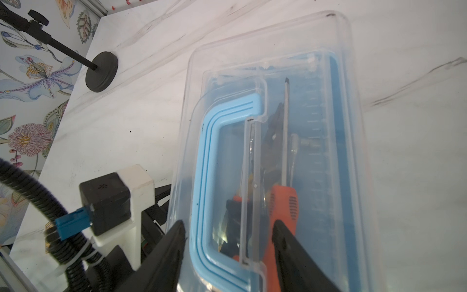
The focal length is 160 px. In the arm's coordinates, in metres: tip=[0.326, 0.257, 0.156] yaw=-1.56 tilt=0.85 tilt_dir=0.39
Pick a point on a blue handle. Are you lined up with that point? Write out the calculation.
Blue handle: at (210, 164)
Spot straight below the gripper: (266, 209)
Error right in the image ≈ -0.023 m
Error up in the image ≈ 0.041 m
Image right, in the arm's axes = (cos(yaw), sin(yaw)) = (cos(-1.56), sin(-1.56)) = (0.011, -1.000)
Image up, in the arm's axes = (-sin(yaw), cos(yaw)) = (1.000, 0.011)
Move = error right × image right + error up × image up = -0.023 × (0.011, -1.000) + 0.041 × (1.000, 0.011) = (0.041, 0.023) m
Target = tip + move = (0.326, 0.257) + (0.041, 0.023) = (0.367, 0.280) m
Distance to move = √(0.041² + 0.023²) = 0.047 m
Lined up (within 0.02 m)? 0.047 ≥ 0.02, so no
